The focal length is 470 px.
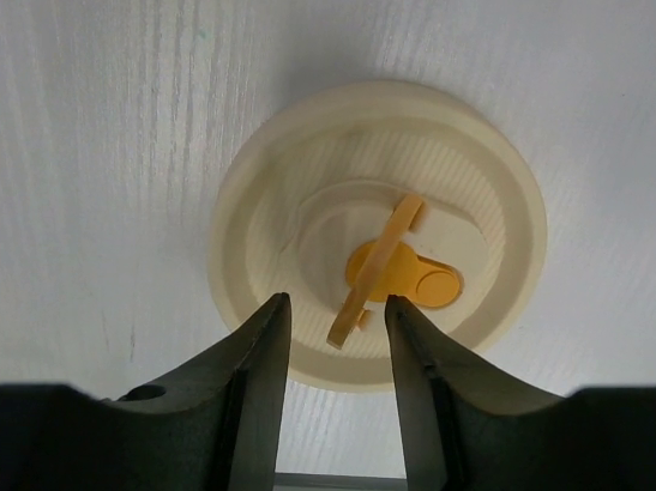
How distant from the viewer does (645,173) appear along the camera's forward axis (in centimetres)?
16.5

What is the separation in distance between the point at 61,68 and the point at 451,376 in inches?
5.40

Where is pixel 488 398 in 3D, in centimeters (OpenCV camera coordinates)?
(2.5, 2.4, 7.1)

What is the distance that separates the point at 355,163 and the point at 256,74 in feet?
0.13

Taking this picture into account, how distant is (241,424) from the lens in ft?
0.26

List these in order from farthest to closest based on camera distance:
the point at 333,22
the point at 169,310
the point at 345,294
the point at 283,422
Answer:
1. the point at 283,422
2. the point at 169,310
3. the point at 345,294
4. the point at 333,22

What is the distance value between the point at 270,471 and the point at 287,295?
0.06 metres

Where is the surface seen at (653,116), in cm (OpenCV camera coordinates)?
(11.2, -4.4, 15.5)

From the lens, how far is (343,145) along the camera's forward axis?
0.14 m

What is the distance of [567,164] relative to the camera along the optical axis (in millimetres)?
162

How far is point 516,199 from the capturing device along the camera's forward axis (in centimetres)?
15.6

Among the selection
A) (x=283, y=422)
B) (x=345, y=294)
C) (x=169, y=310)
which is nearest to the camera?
(x=345, y=294)

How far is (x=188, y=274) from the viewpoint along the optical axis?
0.573ft

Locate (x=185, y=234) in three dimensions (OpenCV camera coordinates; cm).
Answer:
(-5.0, -0.4, 16.7)

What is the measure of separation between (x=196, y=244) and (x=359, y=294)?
0.205 ft

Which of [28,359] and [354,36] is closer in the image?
[354,36]

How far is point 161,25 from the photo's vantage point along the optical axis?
0.14 metres

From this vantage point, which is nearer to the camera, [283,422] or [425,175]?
[425,175]

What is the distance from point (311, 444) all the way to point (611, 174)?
0.17 meters

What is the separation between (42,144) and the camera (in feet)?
0.49

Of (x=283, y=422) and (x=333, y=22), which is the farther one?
(x=283, y=422)

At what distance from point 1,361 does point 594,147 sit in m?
0.24

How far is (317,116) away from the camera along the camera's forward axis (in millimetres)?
140
